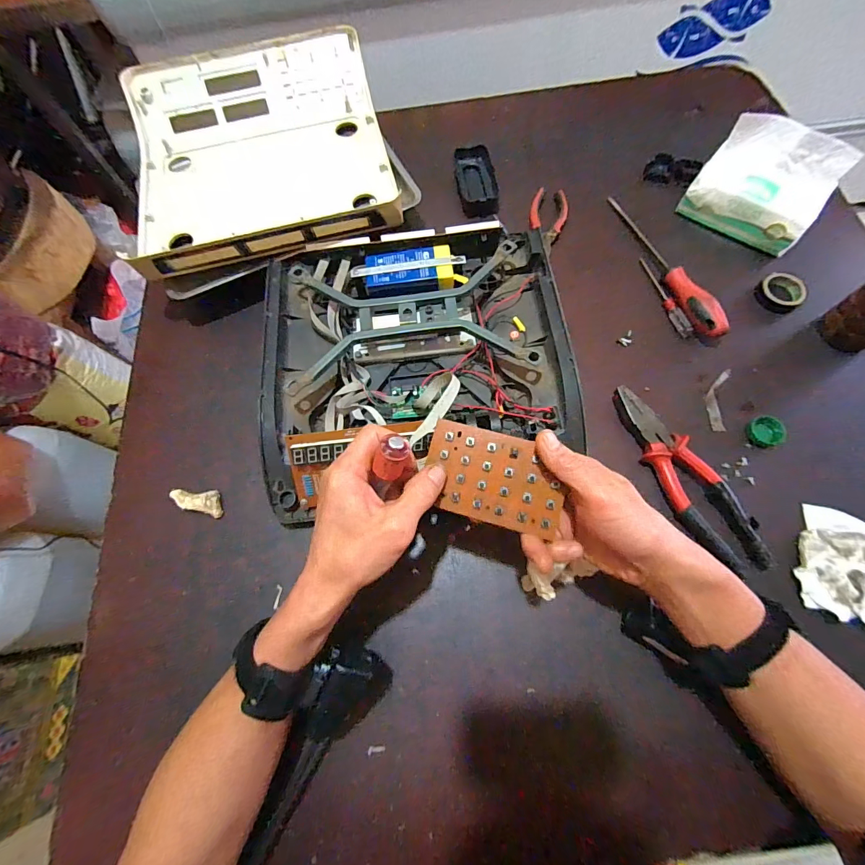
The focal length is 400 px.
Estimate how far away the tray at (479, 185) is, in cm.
57.9
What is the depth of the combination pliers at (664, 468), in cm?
40.9
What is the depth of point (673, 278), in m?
0.49
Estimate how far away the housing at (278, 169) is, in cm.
54.3
